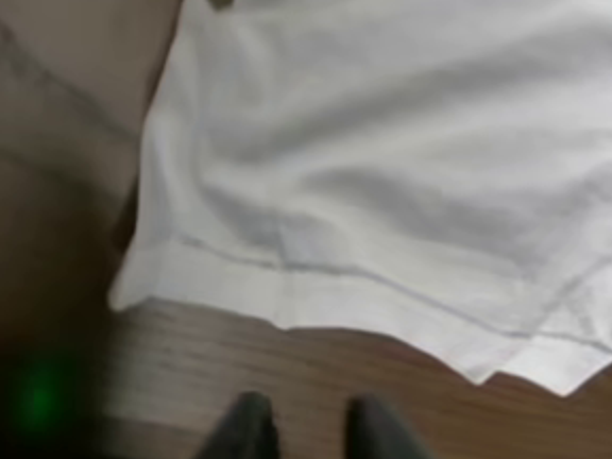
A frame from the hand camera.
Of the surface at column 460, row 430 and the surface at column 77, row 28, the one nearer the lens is the surface at column 77, row 28.
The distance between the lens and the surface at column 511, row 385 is 24.1cm.
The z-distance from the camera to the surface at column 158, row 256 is 18.2cm.
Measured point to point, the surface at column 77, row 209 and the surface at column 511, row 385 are 15.5cm apart.
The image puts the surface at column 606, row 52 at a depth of 16.8cm.
